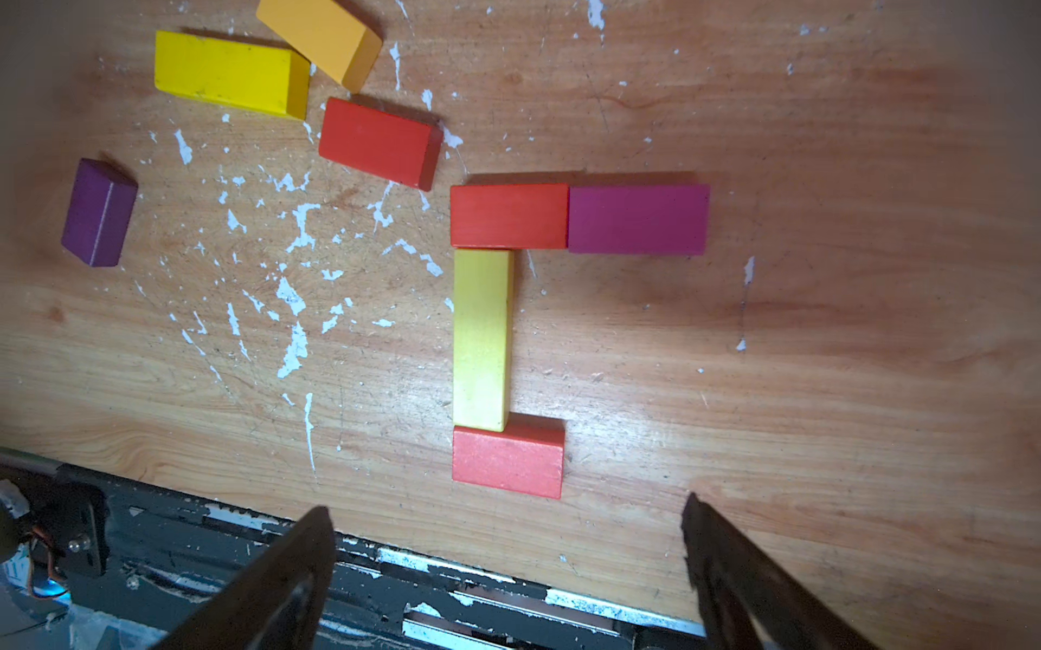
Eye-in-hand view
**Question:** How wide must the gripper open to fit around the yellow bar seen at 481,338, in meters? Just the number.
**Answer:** 0.031

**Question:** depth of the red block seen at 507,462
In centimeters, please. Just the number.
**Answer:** 19.4

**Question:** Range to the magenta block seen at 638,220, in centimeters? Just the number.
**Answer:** 16.5

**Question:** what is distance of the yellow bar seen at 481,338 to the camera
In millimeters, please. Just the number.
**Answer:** 189

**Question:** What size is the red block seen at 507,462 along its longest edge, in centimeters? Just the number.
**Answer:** 6.0

